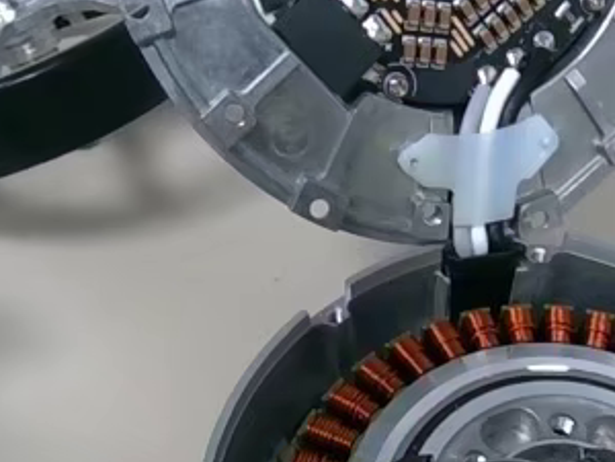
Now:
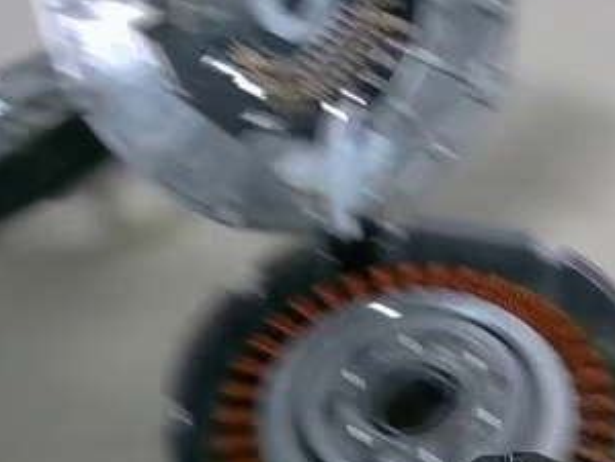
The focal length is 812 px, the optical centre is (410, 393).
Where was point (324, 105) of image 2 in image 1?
[477, 70]
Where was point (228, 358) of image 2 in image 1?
[306, 419]
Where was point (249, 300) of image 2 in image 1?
[337, 336]
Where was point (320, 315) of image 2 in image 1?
[436, 368]
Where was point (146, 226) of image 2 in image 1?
[188, 196]
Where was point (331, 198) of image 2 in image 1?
[465, 201]
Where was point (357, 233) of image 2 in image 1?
[493, 254]
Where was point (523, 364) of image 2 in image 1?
out of view
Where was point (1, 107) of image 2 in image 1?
[18, 21]
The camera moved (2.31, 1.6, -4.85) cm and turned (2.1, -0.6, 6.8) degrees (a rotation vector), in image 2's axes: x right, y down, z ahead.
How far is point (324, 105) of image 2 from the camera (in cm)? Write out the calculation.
Match in image 1: (477, 70)
Lens distortion: small
Without the rotation = (477, 70) rotated by (-2.1, 0.6, -6.8) degrees = (448, 98)
Parallax in x = 448 - 324 = 124 px
Pixels from centre = 448 - 410 = 38 px
Depth = (focal length * move right - pixels from centre * move ahead) / parallax = (812 * 2.31 - 38 * (-4.85)) / 124 = (1875.72 - (-184.3)) / 124 = 2060.02 / 124 = 16.6 cm
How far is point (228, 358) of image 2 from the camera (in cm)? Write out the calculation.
Match in image 1: (306, 419)
Lens distortion: small
Without the rotation = (306, 419) rotated by (-2.1, 0.6, -6.8) degrees = (320, 460)
Parallax in y = 460 - 358 = 102 px
Pixels from centre = 460 - 393 = 67 px
Depth = (focal length * move down - pixels from centre * move ahead) / parallax = (812 * 1.6 - 67 * (-4.85)) / 102 = (1299.2 - (-324.95)) / 102 = 1624.15 / 102 = 15.9 cm
